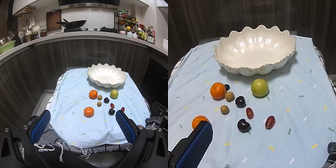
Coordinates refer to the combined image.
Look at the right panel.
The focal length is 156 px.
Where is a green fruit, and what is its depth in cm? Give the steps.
Pixel: (259, 87)
Opposite edges: (259, 78), (259, 98)
Size in pixels = 98 − 78 = 20 px
Actual size ≈ 5.2 cm
Distance from the camera = focal length × actual size / size in pixels = 156 × 5.2 / 20 = 40.6 cm
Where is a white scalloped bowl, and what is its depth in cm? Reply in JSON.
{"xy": [255, 54], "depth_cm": 57.7}
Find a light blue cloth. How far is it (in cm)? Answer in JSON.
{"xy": [293, 104], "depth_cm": 39.4}
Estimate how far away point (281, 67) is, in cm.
51.5
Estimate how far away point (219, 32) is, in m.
0.81
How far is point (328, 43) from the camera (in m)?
0.88
